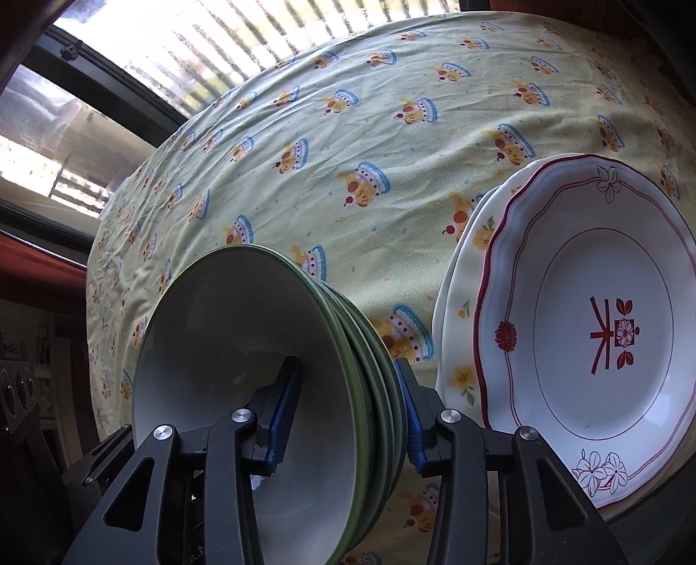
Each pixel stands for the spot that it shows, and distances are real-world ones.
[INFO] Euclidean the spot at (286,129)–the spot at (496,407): 28.0 cm
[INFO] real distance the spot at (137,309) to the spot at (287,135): 27.4 cm
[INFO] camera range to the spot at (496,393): 8.6 cm
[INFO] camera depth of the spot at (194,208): 25.3 cm
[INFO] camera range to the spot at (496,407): 8.5 cm
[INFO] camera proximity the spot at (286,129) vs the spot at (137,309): the spot at (286,129)
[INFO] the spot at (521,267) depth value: 9.5 cm
